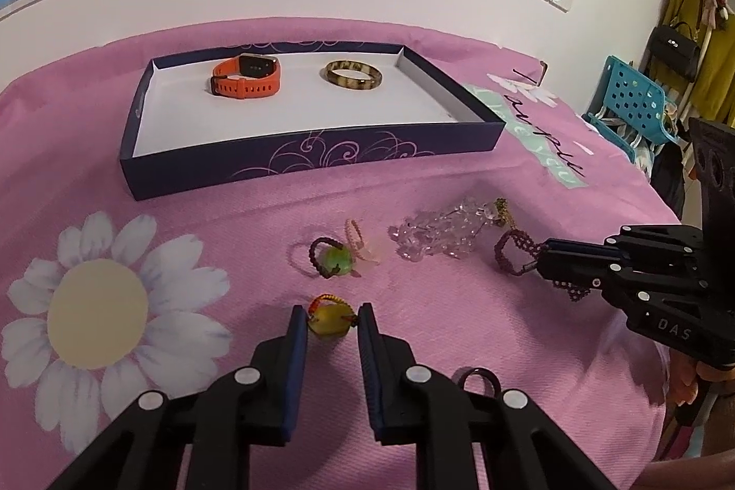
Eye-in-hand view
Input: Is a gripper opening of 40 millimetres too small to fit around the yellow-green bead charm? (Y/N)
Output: N.
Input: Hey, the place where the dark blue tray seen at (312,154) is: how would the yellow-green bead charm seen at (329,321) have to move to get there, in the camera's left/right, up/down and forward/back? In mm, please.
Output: left 11 / up 86 / forward 79
